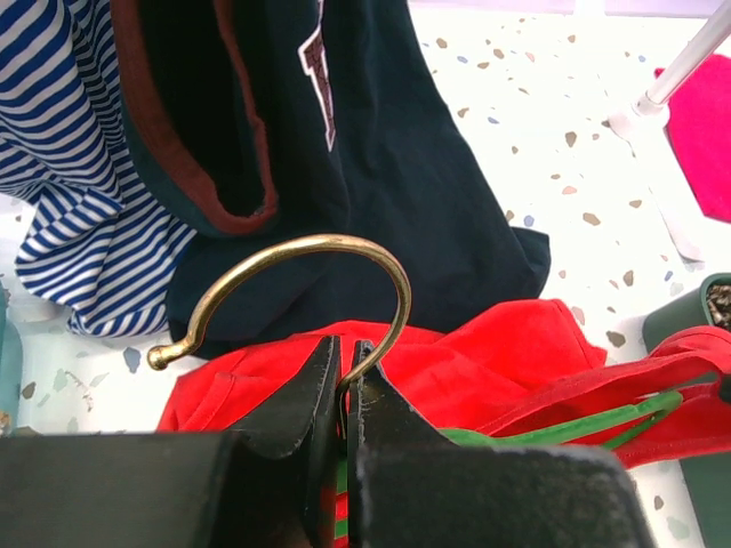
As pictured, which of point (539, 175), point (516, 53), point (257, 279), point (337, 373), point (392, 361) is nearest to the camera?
point (337, 373)

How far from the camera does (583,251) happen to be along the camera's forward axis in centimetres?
44.9

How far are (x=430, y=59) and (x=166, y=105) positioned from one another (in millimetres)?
383

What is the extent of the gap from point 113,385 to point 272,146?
243 millimetres

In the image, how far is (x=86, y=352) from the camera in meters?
0.349

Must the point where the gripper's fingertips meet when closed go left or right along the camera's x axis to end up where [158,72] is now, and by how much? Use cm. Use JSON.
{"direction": "left", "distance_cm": 8.9}

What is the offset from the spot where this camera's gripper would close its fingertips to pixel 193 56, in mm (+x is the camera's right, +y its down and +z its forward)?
(-72, -124, 49)

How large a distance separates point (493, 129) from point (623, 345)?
26.1 centimetres

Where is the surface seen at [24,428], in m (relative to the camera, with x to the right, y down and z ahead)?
(-0.257, 0.111, 0.324)

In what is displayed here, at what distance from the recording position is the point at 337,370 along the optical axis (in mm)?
115

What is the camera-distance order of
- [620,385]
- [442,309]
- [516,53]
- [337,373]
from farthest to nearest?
[516,53]
[442,309]
[620,385]
[337,373]

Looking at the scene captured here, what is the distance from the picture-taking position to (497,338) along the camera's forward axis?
1.192ft

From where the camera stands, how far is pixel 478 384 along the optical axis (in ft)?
1.097

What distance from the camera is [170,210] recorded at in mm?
253

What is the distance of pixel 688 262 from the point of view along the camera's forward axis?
46.2 cm

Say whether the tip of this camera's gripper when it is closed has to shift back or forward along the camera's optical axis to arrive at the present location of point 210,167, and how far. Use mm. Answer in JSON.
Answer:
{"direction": "forward", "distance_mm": 101}

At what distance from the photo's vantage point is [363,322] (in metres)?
0.343

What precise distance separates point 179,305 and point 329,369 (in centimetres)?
23.1

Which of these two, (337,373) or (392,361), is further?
(392,361)

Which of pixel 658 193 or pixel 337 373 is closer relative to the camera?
pixel 337 373

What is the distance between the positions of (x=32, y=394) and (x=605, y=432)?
0.392m

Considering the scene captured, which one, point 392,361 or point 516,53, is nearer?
point 392,361

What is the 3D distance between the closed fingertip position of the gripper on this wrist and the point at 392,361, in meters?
0.174

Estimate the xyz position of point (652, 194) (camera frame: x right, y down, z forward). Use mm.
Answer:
(310, -92, 488)

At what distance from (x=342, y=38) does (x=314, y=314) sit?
21.7cm

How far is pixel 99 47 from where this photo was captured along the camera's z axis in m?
0.245

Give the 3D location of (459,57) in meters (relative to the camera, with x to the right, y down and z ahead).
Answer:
(0.103, -0.262, 0.526)
